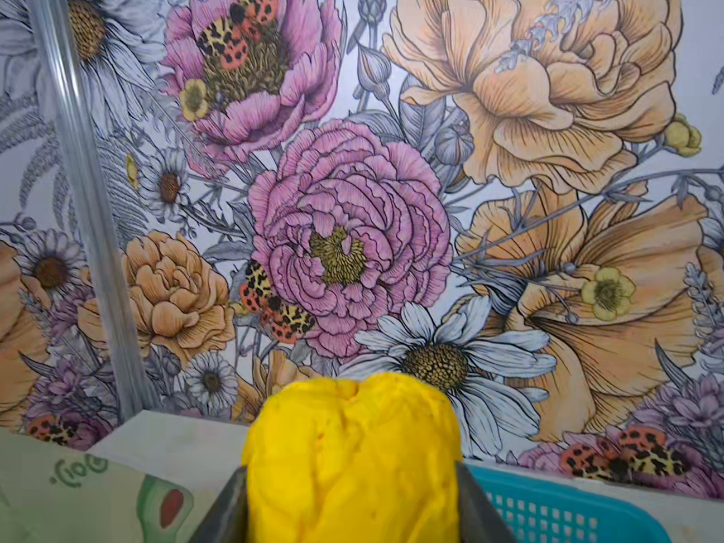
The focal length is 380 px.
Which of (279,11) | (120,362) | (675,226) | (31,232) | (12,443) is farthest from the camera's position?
(120,362)

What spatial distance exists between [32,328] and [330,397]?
775 millimetres

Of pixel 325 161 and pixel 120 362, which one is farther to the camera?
pixel 120 362

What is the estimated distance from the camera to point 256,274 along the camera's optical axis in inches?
26.00

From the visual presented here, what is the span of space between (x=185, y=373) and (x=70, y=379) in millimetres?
198

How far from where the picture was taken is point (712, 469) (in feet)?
1.67

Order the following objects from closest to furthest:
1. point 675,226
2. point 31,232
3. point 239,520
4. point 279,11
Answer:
point 239,520 → point 675,226 → point 279,11 → point 31,232

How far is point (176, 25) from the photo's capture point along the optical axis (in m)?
0.60

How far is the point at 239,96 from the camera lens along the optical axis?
0.59 m

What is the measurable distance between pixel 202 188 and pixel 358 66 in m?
0.33

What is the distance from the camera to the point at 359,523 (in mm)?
70

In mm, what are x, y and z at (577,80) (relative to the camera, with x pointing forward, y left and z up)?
(458, -257, 213)

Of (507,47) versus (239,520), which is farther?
(507,47)

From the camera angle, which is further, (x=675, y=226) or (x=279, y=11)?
(x=279, y=11)

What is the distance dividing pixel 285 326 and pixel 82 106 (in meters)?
0.54

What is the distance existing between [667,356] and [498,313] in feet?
0.68

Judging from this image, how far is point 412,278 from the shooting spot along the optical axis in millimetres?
573

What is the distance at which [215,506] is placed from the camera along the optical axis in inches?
2.99

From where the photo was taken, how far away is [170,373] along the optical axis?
0.78 metres

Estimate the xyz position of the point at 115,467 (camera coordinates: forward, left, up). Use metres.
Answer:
(0.241, 0.162, -0.120)

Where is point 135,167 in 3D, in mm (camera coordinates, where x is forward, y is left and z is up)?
(684, 421, 180)

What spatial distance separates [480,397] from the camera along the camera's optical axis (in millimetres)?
581

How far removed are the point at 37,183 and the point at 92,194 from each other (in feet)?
0.28
